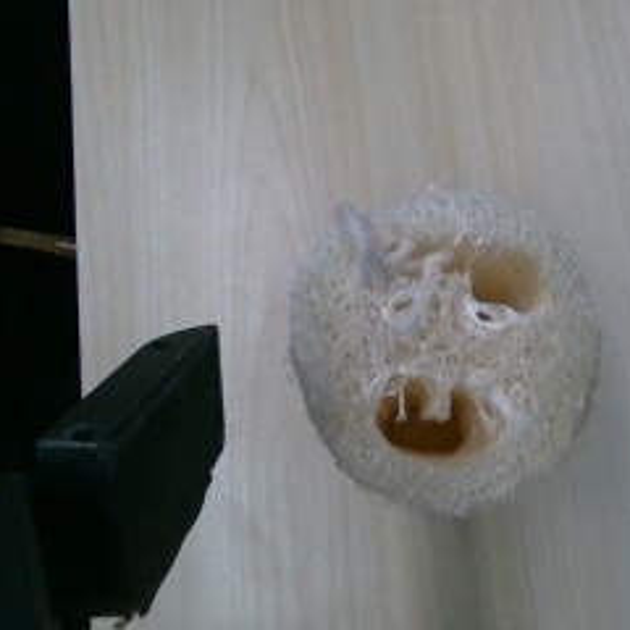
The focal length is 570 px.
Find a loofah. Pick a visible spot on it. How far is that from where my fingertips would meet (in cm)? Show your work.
Where the fingertips would meet: at (424, 348), depth ≈ 11.2 cm
Loofah: at (444, 329), depth ≈ 10.6 cm
Forward = object depth − fingertip depth = 10.6 − 11.2 = -0.6 cm
Right of the fingertips ≈ 0.3 cm
Down from the fingertips ≈ -0.4 cm
Straight-line distance = √(forward² + right² + down²) = √((-0.6)² + 0.3² + (-0.4)²) = 0.8 cm
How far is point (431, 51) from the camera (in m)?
0.203
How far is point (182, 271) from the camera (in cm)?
19.7
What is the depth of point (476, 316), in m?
0.109
